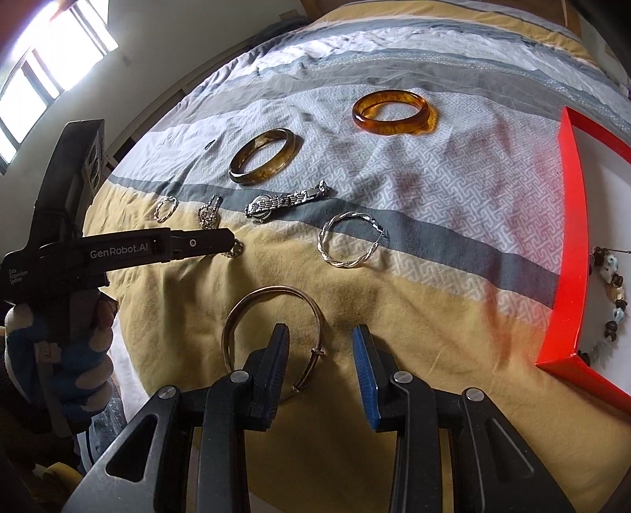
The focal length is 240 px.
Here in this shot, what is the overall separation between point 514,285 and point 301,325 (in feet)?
0.395

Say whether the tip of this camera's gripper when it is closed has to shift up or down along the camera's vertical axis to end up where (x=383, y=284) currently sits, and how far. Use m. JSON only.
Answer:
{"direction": "up", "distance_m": 0.028}

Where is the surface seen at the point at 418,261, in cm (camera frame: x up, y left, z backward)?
(0.4, -5.3, -12.5)

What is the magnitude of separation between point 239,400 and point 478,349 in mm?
104

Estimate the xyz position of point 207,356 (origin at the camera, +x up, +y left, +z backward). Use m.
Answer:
(-0.058, 0.075, -0.141)

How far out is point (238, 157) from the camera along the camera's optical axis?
23.2 cm

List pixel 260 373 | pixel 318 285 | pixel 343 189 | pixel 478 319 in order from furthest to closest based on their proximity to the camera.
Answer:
1. pixel 343 189
2. pixel 318 285
3. pixel 478 319
4. pixel 260 373

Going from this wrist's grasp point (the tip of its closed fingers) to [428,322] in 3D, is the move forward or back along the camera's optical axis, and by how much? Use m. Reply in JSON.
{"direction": "back", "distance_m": 0.021}

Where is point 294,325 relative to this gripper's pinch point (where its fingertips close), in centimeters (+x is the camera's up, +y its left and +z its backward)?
(0.5, 1.6, -0.3)

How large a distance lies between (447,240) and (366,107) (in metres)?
0.171

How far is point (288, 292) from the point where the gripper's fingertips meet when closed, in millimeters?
33

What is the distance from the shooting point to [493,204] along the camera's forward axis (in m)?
0.123

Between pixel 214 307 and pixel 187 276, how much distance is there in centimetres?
4.8

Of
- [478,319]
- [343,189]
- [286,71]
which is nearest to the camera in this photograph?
[478,319]

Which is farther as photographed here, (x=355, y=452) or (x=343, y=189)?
(x=343, y=189)

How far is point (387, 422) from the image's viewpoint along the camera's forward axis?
0.063m

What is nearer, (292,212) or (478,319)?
(478,319)

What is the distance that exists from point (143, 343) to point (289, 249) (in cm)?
15.3

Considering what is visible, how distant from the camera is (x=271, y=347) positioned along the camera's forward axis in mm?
96

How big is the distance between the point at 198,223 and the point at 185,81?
1.591m

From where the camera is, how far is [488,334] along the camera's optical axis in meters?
0.095

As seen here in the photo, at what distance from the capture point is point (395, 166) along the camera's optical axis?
159 millimetres

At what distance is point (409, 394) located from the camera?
68 mm

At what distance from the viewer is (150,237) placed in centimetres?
10.2

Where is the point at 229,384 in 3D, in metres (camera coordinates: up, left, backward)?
(-0.038, 0.030, -0.070)

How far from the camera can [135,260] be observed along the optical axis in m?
0.098

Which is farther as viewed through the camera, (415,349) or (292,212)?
(292,212)
